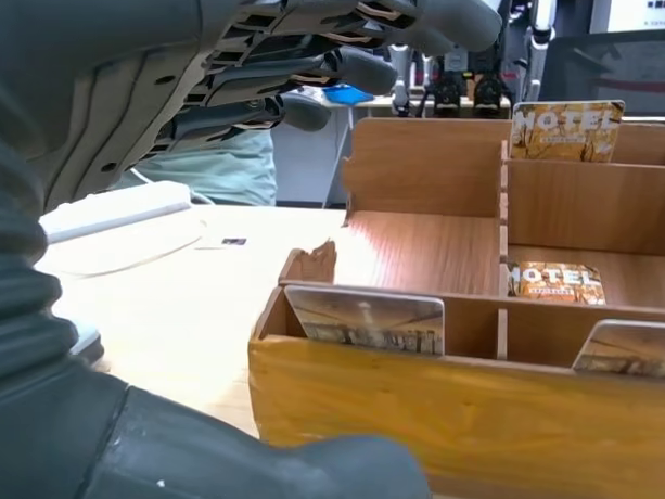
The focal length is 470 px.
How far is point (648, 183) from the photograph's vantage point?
23.4cm

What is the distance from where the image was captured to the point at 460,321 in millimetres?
193

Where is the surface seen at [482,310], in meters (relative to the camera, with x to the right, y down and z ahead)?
(0.062, 0.025, 0.188)

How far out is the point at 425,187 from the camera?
0.982ft

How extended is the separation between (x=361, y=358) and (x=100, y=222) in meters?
0.468

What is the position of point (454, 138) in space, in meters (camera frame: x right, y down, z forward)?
(0.075, -0.068, 0.282)

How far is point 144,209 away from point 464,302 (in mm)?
499

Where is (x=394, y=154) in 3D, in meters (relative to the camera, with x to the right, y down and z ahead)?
(0.040, -0.060, 0.297)

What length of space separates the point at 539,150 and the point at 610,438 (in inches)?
5.90

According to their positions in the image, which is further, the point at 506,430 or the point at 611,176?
the point at 611,176

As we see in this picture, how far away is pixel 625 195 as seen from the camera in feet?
0.788

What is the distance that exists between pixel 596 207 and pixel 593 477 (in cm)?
14.4

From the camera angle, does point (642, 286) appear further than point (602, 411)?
Yes

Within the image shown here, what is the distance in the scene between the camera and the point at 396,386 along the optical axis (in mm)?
177

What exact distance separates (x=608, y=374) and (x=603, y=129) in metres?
0.136

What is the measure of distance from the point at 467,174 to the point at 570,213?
2.62 inches

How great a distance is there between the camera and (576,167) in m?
0.242

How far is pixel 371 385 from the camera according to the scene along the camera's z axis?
0.180 m

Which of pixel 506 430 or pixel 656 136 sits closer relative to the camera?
pixel 506 430

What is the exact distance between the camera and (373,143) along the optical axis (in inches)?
11.74

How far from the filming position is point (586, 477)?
0.170 m
